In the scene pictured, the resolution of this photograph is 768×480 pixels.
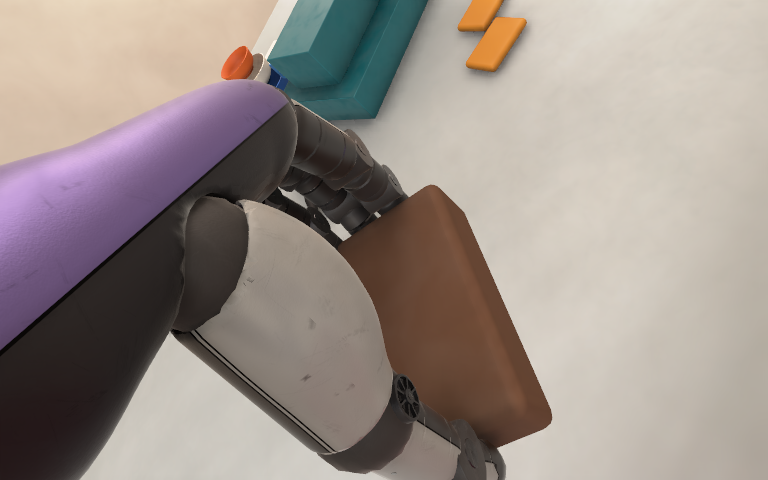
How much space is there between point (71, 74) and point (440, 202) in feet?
7.575

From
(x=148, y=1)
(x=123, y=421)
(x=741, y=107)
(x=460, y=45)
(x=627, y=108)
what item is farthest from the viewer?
(x=148, y=1)

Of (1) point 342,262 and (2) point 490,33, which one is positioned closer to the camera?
(1) point 342,262

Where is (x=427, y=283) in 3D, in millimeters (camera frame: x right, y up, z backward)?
(26, -26, -279)

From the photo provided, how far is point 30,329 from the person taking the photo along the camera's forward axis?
0.079m

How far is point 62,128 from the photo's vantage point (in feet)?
6.645

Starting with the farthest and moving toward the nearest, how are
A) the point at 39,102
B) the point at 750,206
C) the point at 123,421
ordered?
the point at 39,102
the point at 123,421
the point at 750,206

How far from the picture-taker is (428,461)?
177 millimetres

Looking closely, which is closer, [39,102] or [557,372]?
[557,372]

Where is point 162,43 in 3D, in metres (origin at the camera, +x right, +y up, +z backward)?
(-1.068, 0.948, -2.264)

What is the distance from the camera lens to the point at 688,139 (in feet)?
1.560

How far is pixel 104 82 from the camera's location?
2.113m

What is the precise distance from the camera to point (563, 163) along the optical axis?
549 millimetres

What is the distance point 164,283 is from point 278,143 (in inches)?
3.33

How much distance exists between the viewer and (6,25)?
1844 mm

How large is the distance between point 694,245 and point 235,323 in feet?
1.472

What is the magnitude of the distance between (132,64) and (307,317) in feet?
8.194

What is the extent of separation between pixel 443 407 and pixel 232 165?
0.164 metres

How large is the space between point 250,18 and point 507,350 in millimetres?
2766

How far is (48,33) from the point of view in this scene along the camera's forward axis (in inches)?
76.49

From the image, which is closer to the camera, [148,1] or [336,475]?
[336,475]

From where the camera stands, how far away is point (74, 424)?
0.086m

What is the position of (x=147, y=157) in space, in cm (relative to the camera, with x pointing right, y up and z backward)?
(-6.0, 2.1, -11.9)
